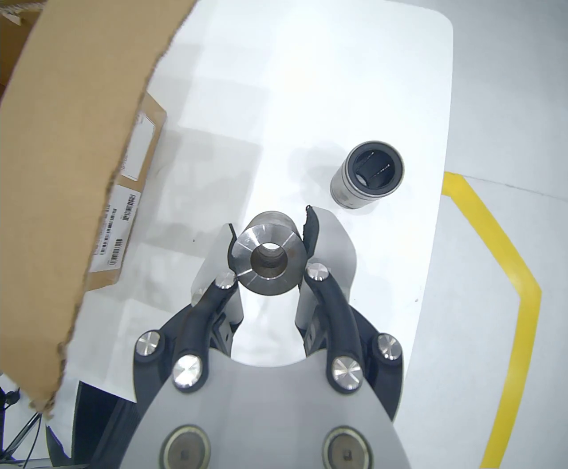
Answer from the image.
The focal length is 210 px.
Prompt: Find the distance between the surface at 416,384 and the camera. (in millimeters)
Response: Close to 753 mm.

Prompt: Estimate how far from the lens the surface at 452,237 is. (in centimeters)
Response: Maybe 79.8 cm.

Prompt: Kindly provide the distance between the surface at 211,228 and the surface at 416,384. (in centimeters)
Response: Close to 98.9 cm.

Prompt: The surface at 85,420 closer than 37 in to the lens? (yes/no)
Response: Yes.

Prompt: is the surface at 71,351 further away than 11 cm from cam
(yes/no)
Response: Yes.

